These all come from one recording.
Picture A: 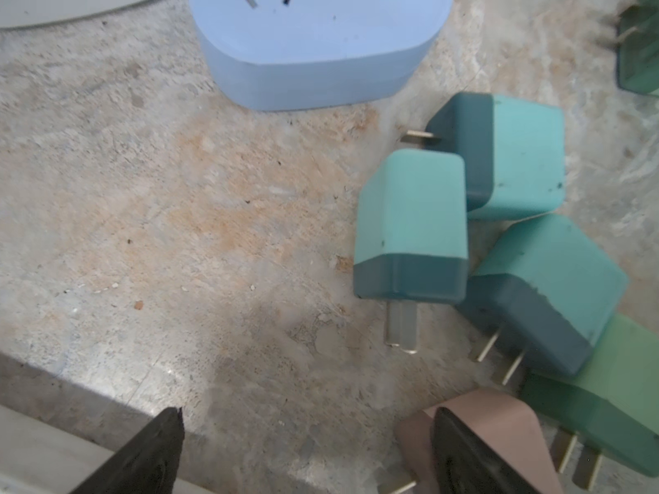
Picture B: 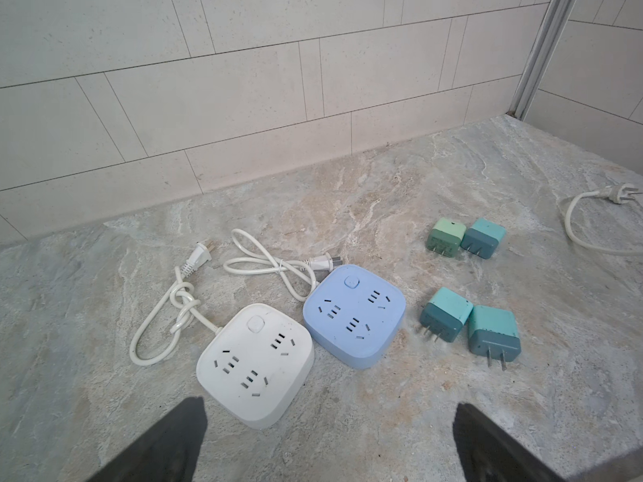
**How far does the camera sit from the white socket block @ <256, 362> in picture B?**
260 millimeters

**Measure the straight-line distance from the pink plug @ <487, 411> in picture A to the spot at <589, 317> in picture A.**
50 millimeters

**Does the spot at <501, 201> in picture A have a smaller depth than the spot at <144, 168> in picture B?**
yes

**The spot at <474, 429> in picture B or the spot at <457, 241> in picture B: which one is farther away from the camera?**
the spot at <457, 241> in picture B

